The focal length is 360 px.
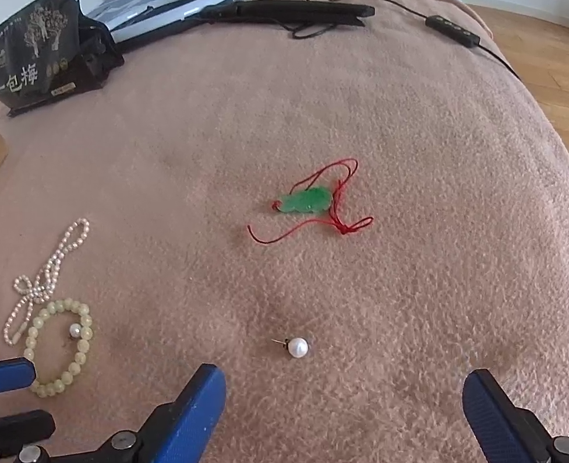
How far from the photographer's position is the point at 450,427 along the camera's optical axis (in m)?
0.123

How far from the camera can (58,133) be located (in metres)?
0.335

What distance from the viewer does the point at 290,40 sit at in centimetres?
35.4

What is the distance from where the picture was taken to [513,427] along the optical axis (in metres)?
0.065

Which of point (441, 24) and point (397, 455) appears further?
point (441, 24)

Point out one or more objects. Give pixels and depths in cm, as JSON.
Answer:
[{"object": "loose pearl earring", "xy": [298, 348], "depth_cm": 15.5}]

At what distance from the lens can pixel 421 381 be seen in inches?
5.45

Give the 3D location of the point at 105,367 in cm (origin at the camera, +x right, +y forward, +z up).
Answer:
(-10.0, 16.8, -7.0)

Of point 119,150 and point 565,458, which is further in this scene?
point 119,150

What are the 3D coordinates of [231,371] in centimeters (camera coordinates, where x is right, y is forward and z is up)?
(-2.6, 15.7, -6.4)

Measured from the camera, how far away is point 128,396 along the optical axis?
157 mm

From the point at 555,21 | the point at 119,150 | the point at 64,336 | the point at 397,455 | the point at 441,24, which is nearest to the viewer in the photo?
the point at 397,455

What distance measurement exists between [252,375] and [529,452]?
4.81 inches

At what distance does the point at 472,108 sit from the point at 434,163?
81 millimetres

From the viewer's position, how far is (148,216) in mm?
223

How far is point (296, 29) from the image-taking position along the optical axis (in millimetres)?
372

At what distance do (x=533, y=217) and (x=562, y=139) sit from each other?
2.454ft

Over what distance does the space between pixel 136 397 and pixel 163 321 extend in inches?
1.68
